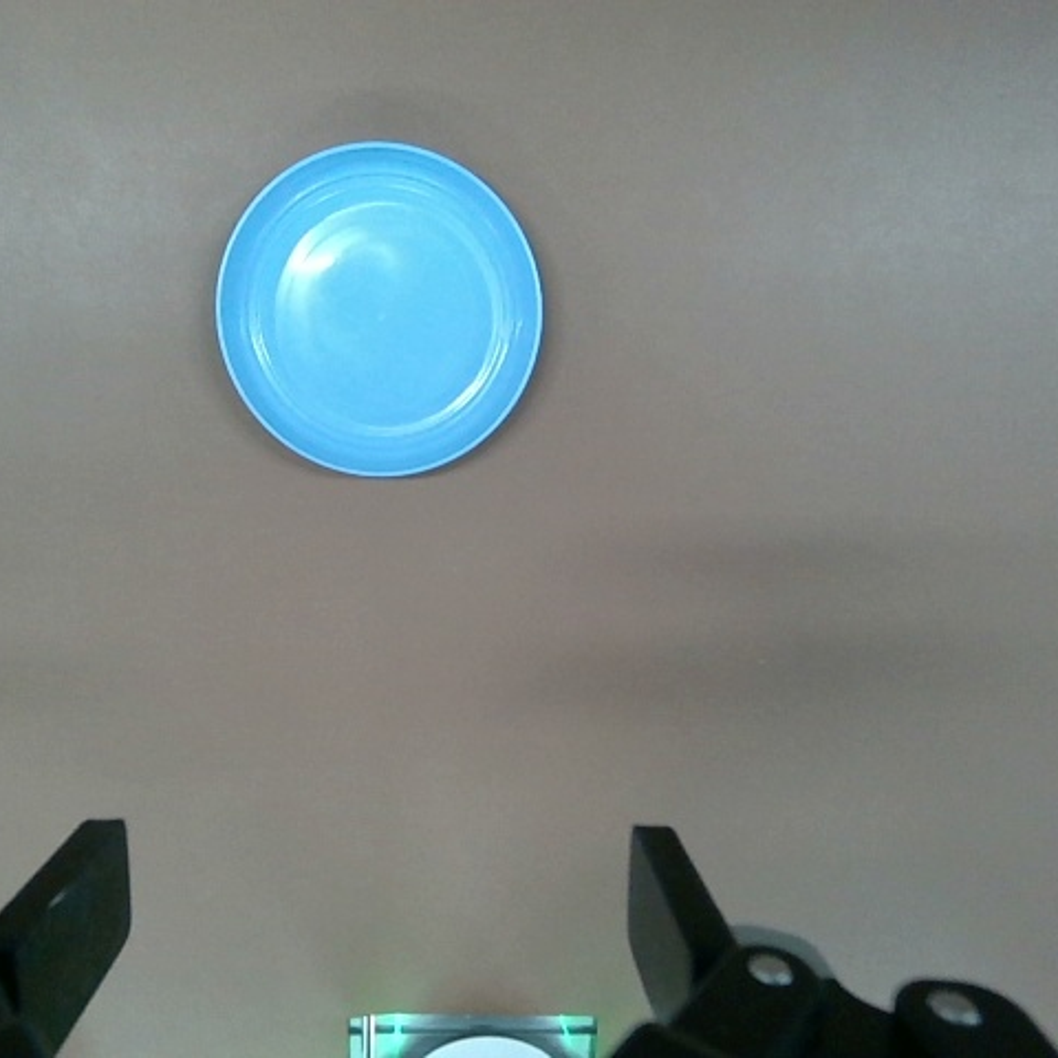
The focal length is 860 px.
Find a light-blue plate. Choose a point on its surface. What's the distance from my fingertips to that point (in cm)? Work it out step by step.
Where the fingertips would meet: pixel (388, 842), depth ≈ 16.4 cm
Light-blue plate: pixel (378, 276), depth ≈ 53.5 cm
Forward = object depth - fingertip depth = 53.5 - 16.4 = 37.1 cm
Right of the fingertips ≈ -3.1 cm
Down from the fingertips ≈ -22.0 cm
Straight-line distance = √(forward² + right² + down²) = √(37.1² + (-3.1)² + (-22.0)²) = 43.2 cm
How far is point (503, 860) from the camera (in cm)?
63.0
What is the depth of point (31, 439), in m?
0.560
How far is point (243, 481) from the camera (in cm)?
56.8
